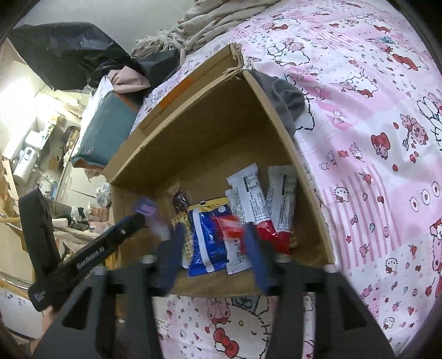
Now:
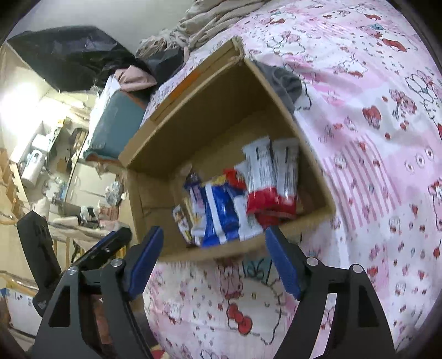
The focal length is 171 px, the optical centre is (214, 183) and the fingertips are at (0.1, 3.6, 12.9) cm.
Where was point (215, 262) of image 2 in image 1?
[202, 290]
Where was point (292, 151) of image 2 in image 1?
[290, 181]
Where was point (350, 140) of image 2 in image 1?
[355, 170]
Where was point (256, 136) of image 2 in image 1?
[250, 159]
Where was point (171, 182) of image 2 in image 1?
[157, 200]
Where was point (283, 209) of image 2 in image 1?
[275, 244]
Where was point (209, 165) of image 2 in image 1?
[199, 184]
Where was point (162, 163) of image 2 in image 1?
[149, 179]
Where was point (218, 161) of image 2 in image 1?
[208, 182]
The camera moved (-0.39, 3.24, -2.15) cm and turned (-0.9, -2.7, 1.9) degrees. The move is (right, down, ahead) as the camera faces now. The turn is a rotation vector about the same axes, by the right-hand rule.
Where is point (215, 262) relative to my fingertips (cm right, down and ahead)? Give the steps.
In image 1: (202, 290)
Lens distortion: too large to triangulate
Depth ≈ 26.5 cm
Right of the camera ≈ 0.3 cm
Down from the camera ≈ 13.2 cm
From the fingertips = (right, down, depth) - fingertips = (0.3, 13.2, 26.5) - (0.1, 3.6, 12.9) = (0.2, 9.6, 13.6) cm
If I closed now, would that point be between the fingertips? no
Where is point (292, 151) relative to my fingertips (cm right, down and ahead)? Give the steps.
In image 1: (290, 181)
Lens distortion: too large to triangulate
Depth ≈ 20.1 cm
Right of the camera ≈ 10.1 cm
Down from the camera ≈ -4.2 cm
From the fingertips = (right, down, depth) - fingertips = (10.1, -4.2, 20.1) - (0.1, 3.6, 12.9) = (10.0, -7.8, 7.2) cm
If I closed now, would that point be between the fingertips? no
